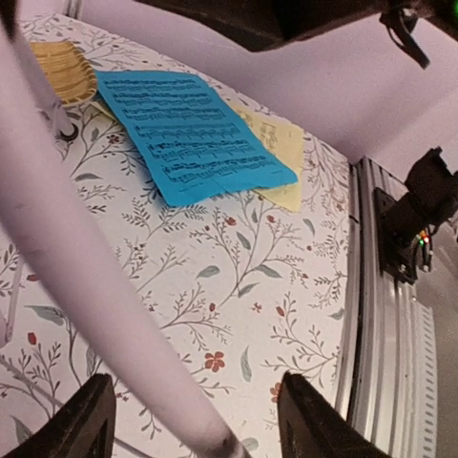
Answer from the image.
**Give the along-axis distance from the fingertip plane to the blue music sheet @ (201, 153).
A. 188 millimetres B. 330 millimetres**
B.

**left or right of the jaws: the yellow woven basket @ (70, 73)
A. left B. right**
A.

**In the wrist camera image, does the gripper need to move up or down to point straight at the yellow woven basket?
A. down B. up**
B.

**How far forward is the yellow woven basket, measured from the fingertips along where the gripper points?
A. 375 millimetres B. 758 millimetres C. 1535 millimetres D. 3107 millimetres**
A.

